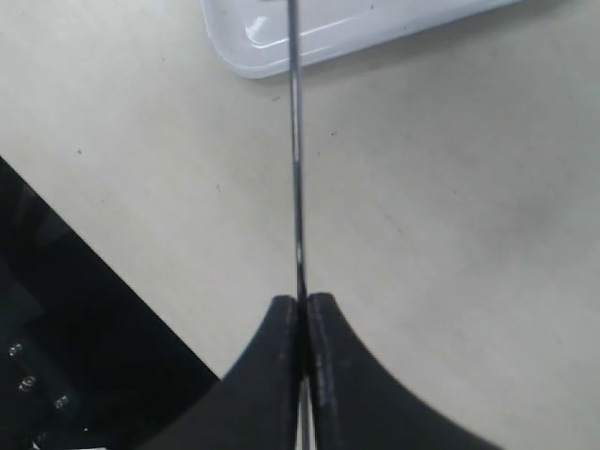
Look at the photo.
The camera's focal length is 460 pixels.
### please estimate depth for the point at (487, 359)
[centimetres]
24.1 centimetres.

### In this photo, does the point at (232, 388) lie less than 5 centimetres from the point the shot was taken from?
No.

### Could you check if the point at (363, 382) is closer to the camera than 4 centimetres?
No.

### Straight-line distance, the point at (363, 382) to the point at (463, 346), in centimetres?
19.1 centimetres.

### Say how much deeper the point at (29, 31) sits than the point at (463, 346). [centimetres]
7.8 centimetres.

